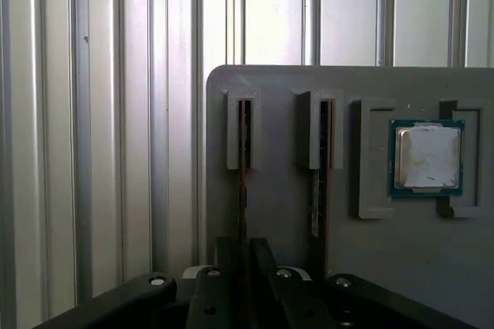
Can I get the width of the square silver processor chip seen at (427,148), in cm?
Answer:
3.2 centimetres
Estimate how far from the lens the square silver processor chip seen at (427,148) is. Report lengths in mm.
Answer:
161 millimetres
